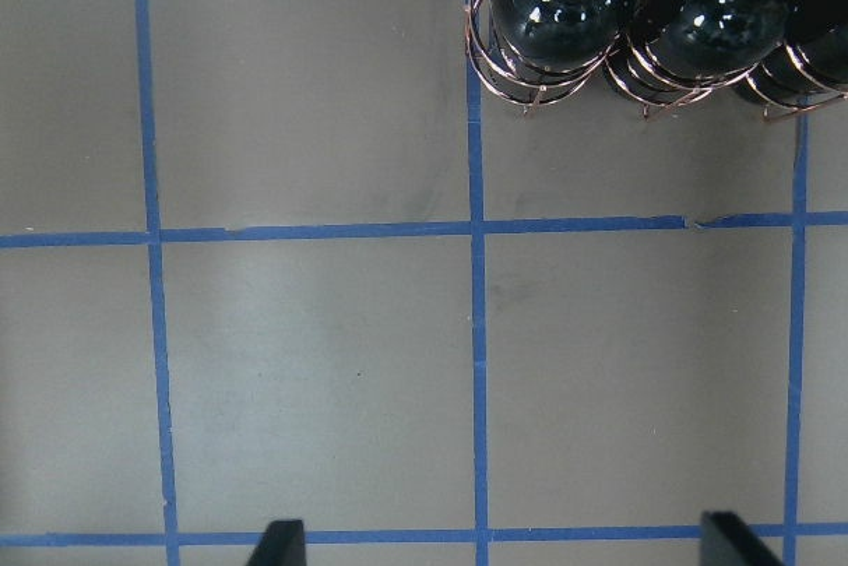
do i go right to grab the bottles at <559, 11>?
yes
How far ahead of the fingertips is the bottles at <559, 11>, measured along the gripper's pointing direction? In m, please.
about 0.150 m
